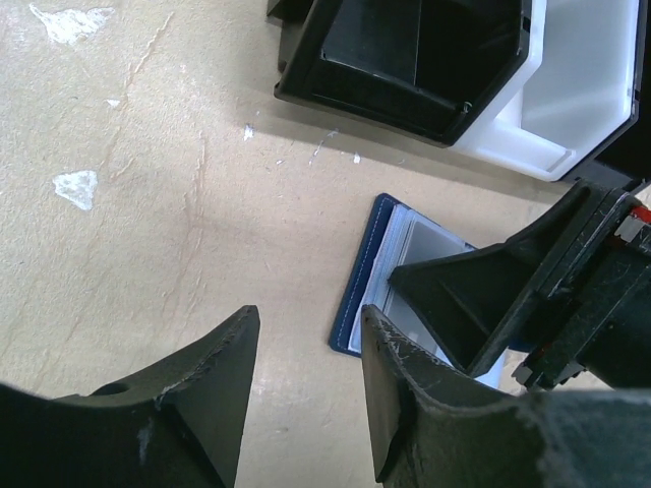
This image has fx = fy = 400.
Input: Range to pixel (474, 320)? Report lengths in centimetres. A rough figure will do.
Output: Roughly 19 cm from the viewpoint.
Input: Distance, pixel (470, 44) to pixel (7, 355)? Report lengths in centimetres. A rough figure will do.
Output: roughly 28 cm
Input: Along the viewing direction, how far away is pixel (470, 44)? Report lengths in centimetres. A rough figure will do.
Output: 23 cm or so.
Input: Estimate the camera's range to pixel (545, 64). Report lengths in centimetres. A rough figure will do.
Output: Estimated at 31 cm.
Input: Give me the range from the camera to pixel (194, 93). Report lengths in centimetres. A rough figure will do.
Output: Maybe 20 cm.
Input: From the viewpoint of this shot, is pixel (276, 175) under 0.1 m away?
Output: no
